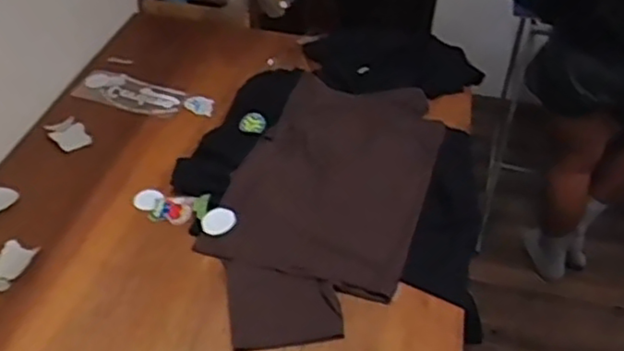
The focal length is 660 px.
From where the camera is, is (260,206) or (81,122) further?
(81,122)

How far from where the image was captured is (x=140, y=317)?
101.5 cm

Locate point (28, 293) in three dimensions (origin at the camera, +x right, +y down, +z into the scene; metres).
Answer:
(-0.455, 0.189, 1.051)

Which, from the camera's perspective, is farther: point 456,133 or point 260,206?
point 456,133

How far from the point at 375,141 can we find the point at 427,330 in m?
0.42

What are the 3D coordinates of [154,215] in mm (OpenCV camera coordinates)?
(-285, 74, 1195)

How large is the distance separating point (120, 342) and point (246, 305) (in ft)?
0.65

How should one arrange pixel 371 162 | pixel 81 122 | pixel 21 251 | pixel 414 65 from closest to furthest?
pixel 21 251, pixel 371 162, pixel 81 122, pixel 414 65

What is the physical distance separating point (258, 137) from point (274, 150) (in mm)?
61

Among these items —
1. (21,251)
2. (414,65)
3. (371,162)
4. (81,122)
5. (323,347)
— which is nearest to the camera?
(323,347)

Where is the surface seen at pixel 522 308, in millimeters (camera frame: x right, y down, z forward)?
(682, 432, 2099)

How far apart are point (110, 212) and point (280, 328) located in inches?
15.90

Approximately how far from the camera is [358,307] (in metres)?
1.05

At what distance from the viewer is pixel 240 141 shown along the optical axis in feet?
4.35

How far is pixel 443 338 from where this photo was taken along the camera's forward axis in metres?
1.03

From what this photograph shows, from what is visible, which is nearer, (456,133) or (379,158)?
(379,158)

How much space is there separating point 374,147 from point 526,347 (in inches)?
41.21

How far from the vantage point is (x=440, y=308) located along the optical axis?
106.8 cm

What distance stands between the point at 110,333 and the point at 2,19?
0.78m

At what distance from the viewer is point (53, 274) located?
1.08 meters

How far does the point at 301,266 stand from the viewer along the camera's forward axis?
3.648 feet

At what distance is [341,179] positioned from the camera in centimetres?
122.8

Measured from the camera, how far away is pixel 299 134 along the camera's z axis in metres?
1.35
